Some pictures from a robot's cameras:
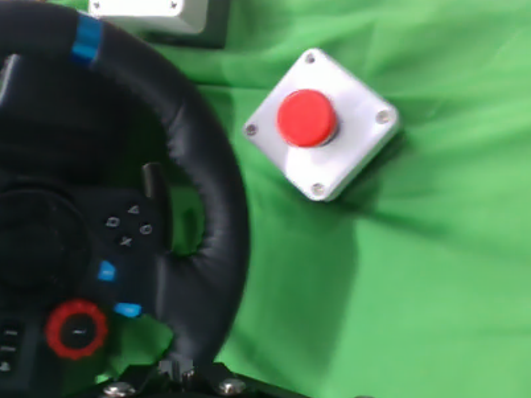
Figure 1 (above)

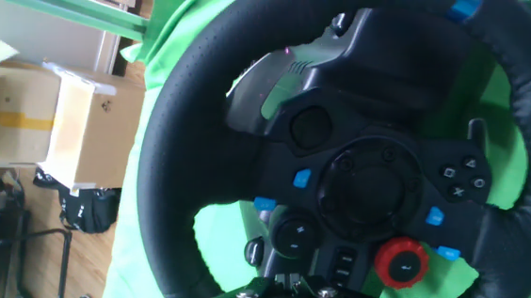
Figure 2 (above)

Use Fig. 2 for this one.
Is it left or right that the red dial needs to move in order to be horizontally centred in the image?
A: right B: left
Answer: B: left
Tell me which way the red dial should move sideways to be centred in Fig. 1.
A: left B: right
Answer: B: right
